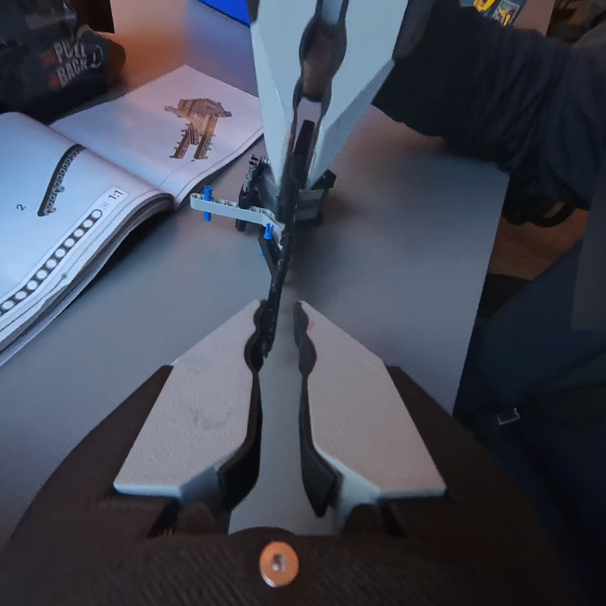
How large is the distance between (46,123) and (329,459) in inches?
13.85

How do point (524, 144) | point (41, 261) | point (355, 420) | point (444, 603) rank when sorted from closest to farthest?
1. point (444, 603)
2. point (355, 420)
3. point (41, 261)
4. point (524, 144)

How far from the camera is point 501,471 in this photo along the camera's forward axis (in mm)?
66

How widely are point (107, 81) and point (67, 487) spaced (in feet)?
1.256

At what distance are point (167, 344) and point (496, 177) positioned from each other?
40.5 centimetres

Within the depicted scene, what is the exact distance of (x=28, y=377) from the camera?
16.0cm

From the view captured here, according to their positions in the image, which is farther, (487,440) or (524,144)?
(524,144)

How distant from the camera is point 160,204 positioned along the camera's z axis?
0.233m

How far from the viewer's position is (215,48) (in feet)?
1.405

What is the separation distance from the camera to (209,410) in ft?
0.253

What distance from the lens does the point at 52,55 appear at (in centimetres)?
26.0

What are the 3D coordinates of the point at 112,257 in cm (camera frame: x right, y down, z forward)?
(-12.8, -2.9, 21.6)

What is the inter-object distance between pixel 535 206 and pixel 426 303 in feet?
3.328

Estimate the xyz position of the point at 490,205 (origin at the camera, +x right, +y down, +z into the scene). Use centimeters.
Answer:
(19.4, -9.9, 37.3)

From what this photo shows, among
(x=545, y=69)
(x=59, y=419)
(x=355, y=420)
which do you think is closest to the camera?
(x=355, y=420)

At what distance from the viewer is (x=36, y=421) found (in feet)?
0.489

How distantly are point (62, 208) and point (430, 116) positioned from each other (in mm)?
332

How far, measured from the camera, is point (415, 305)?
0.261 m

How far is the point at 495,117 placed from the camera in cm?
35.4

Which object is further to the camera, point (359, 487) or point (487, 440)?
point (487, 440)

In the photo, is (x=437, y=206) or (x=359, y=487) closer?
(x=359, y=487)

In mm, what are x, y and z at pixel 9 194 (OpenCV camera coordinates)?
(-187, -67, 204)

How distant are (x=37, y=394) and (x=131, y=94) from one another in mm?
298
